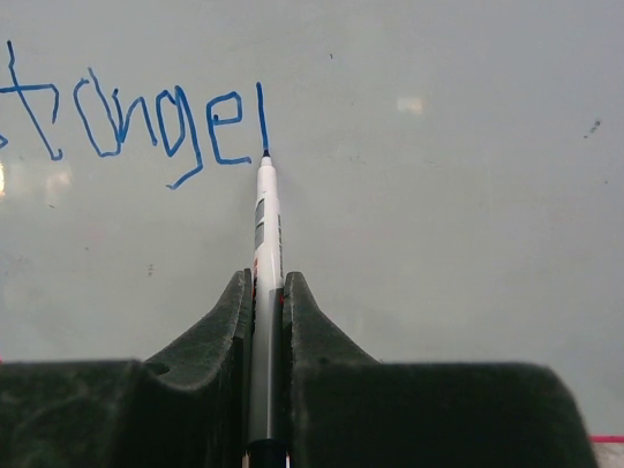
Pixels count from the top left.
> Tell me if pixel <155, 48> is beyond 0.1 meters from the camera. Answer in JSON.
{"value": true}
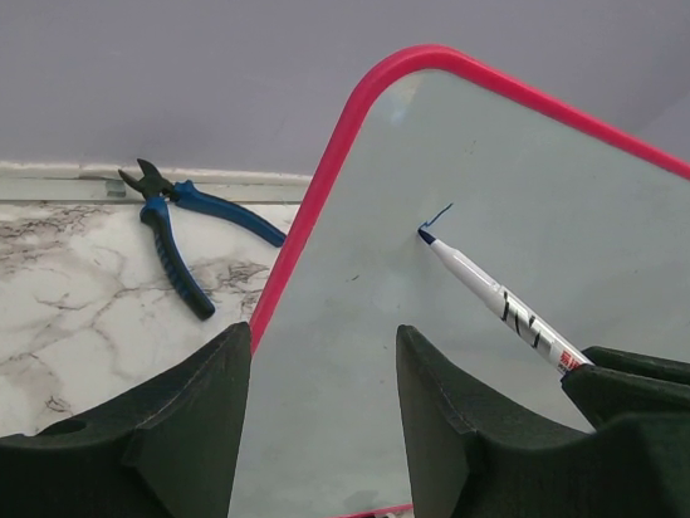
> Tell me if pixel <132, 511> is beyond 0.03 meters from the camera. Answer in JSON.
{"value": true}
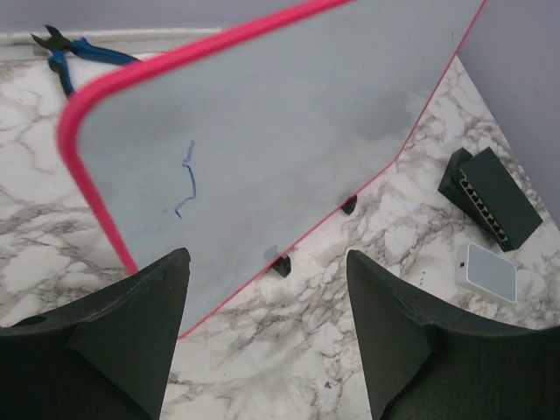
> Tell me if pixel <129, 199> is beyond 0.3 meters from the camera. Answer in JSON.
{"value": false}
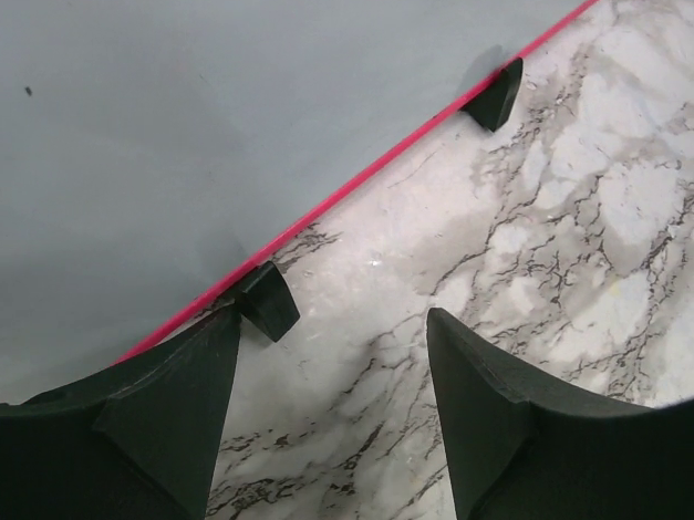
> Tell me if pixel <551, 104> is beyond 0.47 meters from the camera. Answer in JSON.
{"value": false}
